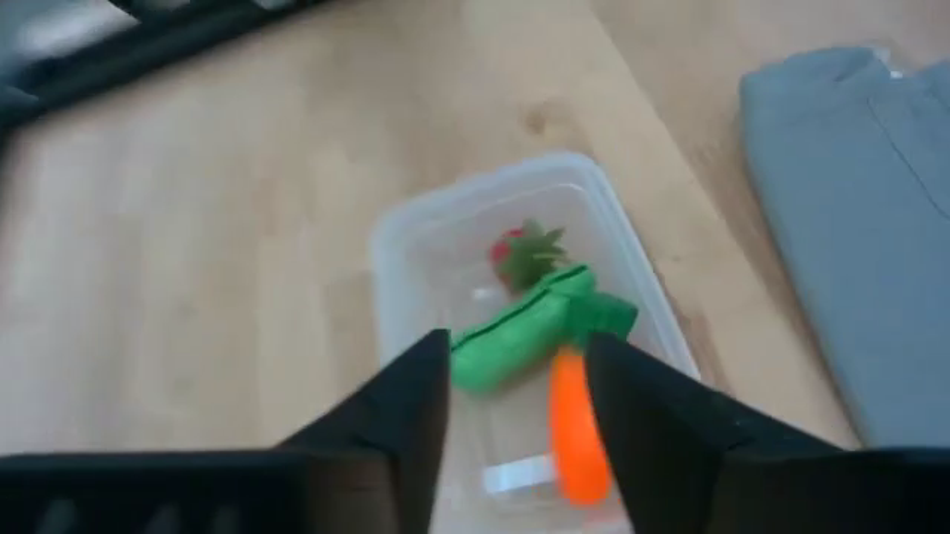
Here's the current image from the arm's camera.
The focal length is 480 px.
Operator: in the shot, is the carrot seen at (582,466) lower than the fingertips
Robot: Yes.
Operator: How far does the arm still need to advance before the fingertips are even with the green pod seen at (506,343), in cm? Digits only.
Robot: 10.7
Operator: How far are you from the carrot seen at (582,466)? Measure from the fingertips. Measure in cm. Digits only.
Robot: 11.7
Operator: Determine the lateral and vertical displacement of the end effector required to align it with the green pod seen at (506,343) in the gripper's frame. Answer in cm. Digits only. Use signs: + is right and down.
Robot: 0.3, 5.5
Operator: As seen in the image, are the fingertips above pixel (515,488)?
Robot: Yes.
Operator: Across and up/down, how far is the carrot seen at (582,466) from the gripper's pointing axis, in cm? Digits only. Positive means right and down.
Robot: 3.3, 9.1
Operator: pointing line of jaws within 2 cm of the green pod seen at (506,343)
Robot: No.
